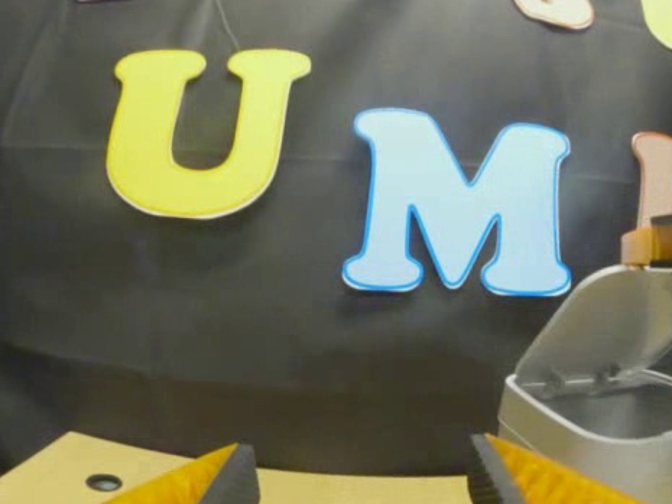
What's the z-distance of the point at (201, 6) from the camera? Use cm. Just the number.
76.8
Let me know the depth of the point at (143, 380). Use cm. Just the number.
72.9
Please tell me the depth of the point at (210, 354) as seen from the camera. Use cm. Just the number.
73.5
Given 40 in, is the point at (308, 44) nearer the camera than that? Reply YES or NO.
YES.
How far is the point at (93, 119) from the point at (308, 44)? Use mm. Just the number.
430
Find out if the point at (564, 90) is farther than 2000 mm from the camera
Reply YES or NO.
NO.
